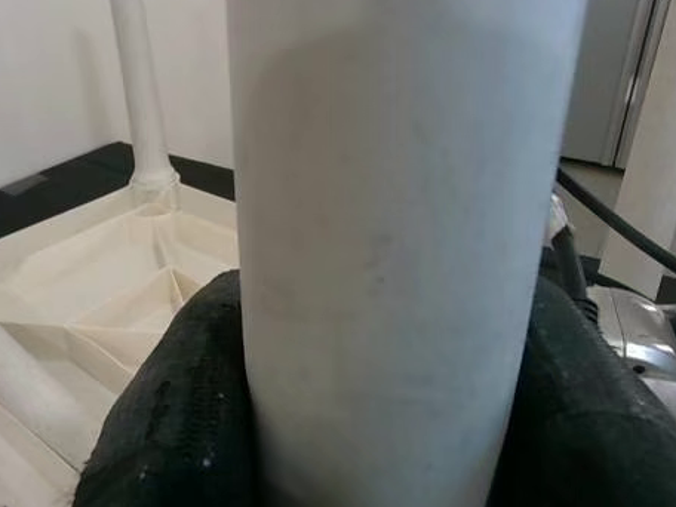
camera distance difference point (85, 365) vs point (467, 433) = 35.1 cm
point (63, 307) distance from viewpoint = 47.3 cm
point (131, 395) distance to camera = 6.5 cm
